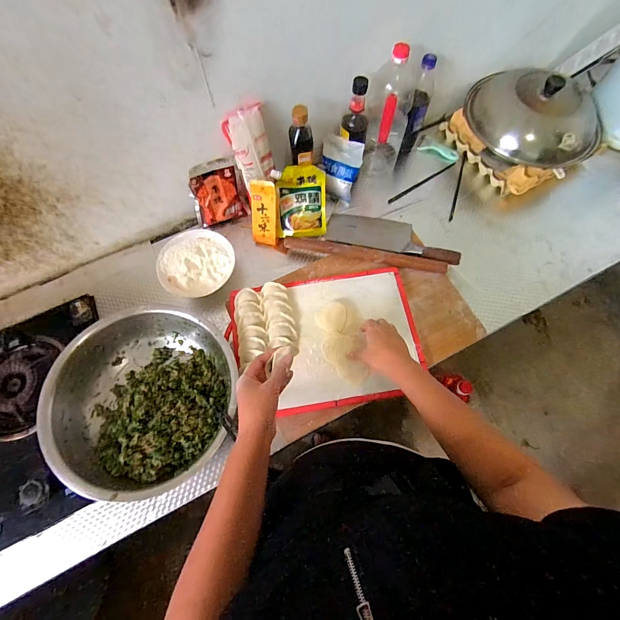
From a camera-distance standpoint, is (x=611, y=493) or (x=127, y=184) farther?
(x=611, y=493)

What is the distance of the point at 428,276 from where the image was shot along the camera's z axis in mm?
727

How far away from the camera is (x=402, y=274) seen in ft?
2.435

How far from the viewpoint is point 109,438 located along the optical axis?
1.909ft

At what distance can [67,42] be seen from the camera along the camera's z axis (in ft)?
1.437

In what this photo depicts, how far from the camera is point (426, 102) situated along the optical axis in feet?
2.516

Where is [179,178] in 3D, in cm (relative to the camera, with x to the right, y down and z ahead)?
(-28.7, -29.0, 69.1)

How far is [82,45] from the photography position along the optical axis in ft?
1.469

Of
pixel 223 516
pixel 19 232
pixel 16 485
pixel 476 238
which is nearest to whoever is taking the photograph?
pixel 223 516

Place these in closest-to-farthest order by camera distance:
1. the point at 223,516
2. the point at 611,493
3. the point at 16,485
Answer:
1. the point at 223,516
2. the point at 16,485
3. the point at 611,493

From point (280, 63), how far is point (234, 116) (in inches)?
5.47

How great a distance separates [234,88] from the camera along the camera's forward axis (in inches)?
23.74

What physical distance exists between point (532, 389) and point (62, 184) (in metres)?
1.764

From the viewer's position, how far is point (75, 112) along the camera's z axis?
509 millimetres

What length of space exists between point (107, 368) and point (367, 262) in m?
0.602

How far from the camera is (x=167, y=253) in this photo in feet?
2.359

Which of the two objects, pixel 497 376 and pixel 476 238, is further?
pixel 497 376

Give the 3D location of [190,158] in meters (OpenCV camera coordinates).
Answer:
(-0.251, -0.319, 0.663)

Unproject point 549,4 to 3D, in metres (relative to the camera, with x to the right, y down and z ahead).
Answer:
(0.628, -0.802, 0.826)

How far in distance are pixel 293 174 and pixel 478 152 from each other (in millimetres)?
495

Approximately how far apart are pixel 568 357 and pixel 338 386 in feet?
4.665

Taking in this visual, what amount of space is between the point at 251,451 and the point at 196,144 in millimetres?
588

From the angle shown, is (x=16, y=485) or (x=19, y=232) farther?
(x=19, y=232)
